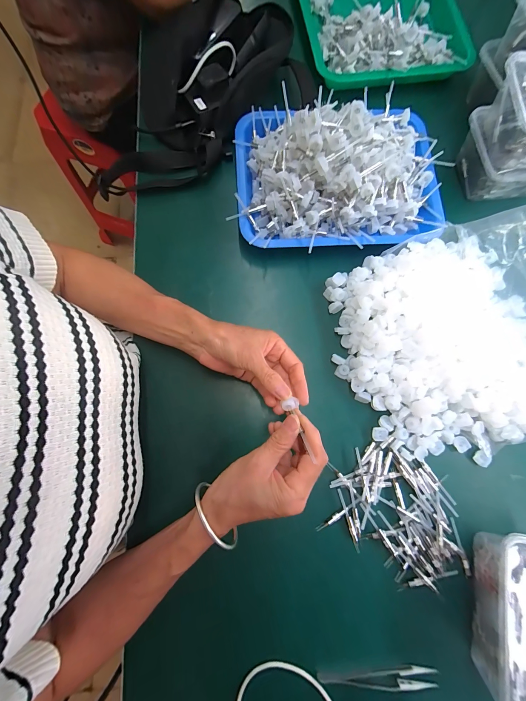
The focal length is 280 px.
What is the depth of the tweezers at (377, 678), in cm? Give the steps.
Edges: (317, 679), (438, 673)
Actual span parallel to the image plane ≈ 12.7 cm
Span in pixels = √((438 − 317)² + (679 − 673)²) = 121 px
Depth = focal length × actual span ÷ span in pixels = 280 × 12.7 ÷ 121 = 29.4 cm
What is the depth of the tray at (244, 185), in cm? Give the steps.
Edges: (235, 181), (437, 181)
Actual span parallel to the image plane ≈ 26.4 cm
Span in pixels = 437 − 235 = 202 px
Depth = focal length × actual span ÷ span in pixels = 280 × 26.4 ÷ 202 = 36.6 cm
